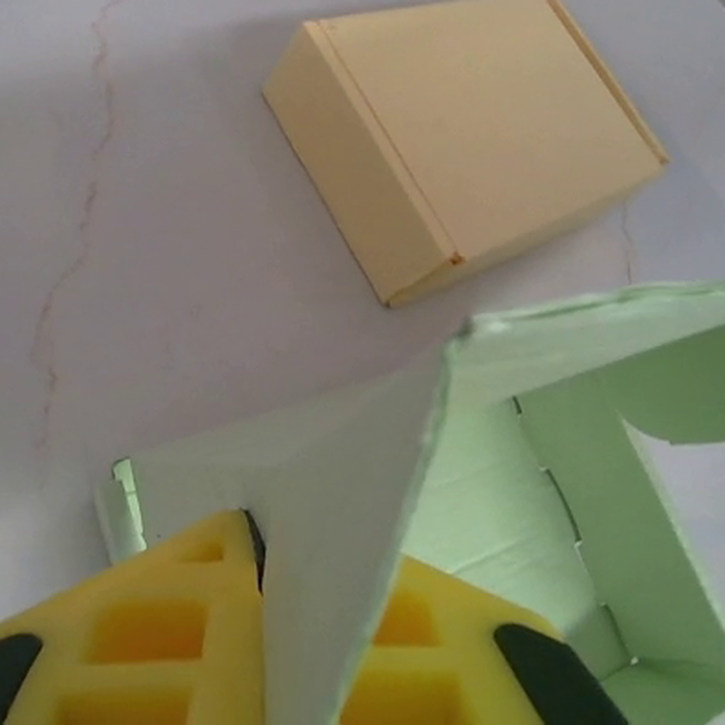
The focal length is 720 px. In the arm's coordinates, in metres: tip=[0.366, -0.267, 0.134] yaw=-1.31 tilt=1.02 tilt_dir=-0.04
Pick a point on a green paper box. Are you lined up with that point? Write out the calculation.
Green paper box: pixel (489, 460)
Spot straight below the gripper: (81, 615)
Gap right in the image ≈ 0.134 m
Gap up in the image ≈ 0.051 m
Image right, in the arm's axes = (cos(yaw), sin(yaw)) = (cos(-1.31), sin(-1.31)) = (0.258, -0.966)
Image up, in the arm's axes = (-sin(yaw), cos(yaw)) = (0.966, 0.258)
Move = gap right · image right + gap up · image up = 0.134 · (0.258, -0.966) + 0.051 · (0.966, 0.258) = (0.084, -0.116) m
Target = tip + move = (0.366, -0.267) + (0.084, -0.116) = (0.450, -0.383) m
Length of the move = √(0.084² + (-0.116)²) = 0.143 m
Lined up (within 0.02 m)? 0.143 ≥ 0.02, so no
